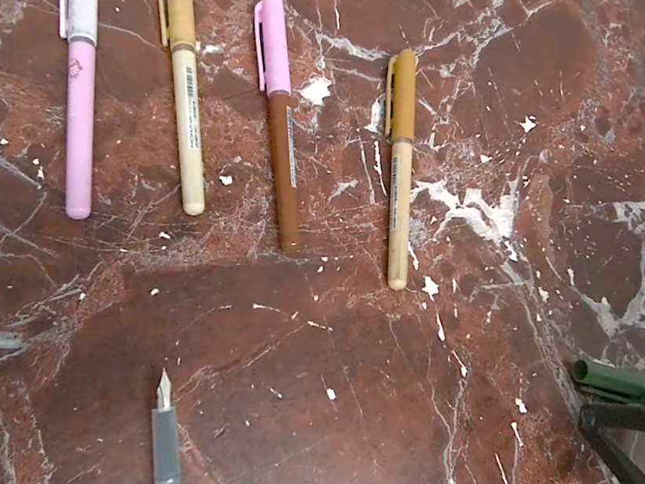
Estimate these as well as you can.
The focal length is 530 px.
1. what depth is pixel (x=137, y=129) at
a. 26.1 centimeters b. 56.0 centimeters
a. 26.1 centimeters
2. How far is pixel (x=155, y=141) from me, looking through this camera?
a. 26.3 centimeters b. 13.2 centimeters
a. 26.3 centimeters
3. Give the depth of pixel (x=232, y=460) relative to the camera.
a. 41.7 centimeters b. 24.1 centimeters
b. 24.1 centimeters
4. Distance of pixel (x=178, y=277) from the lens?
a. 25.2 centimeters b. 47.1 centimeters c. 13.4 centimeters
a. 25.2 centimeters
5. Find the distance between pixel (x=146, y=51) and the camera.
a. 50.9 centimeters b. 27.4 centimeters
b. 27.4 centimeters
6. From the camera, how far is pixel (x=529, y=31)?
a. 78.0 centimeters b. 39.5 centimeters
b. 39.5 centimeters
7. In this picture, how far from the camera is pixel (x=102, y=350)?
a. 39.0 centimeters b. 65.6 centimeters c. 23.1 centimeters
c. 23.1 centimeters
